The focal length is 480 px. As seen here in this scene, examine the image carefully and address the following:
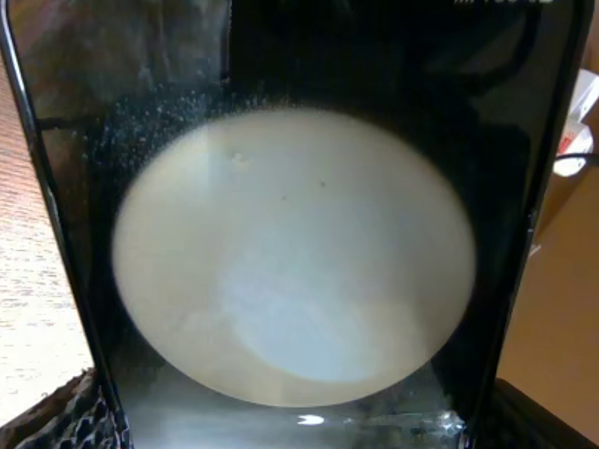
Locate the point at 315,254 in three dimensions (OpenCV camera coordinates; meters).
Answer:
(0.003, 0.005, 0.082)

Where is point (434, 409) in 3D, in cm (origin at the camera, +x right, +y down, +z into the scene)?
(2.7, 3.7, 9.4)

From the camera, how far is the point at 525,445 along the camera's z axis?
76 mm

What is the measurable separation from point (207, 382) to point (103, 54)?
2.43 inches

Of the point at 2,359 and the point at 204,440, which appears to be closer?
the point at 204,440

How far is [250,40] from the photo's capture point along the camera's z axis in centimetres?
7.0

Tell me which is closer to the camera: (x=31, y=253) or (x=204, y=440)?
(x=204, y=440)

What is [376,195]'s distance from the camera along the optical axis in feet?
0.254

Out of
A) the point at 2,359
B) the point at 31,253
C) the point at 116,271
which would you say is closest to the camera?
the point at 116,271

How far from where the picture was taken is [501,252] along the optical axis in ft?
0.254

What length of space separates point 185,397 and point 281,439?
2.2cm

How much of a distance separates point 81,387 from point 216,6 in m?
0.066

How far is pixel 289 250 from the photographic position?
8.2cm

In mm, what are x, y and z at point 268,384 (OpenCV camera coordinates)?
(-6, 31, 94)

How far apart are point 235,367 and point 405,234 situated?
42mm

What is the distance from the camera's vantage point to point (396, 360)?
0.293 feet

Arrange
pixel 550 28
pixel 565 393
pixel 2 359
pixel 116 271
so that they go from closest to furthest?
pixel 550 28
pixel 116 271
pixel 2 359
pixel 565 393

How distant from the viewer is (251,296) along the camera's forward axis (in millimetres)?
86

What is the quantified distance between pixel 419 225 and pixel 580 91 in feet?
1.767

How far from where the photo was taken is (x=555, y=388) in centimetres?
81.6

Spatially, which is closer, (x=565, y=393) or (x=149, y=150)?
(x=149, y=150)

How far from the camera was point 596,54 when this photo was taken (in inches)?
21.72

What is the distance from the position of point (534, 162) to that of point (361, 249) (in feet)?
0.097
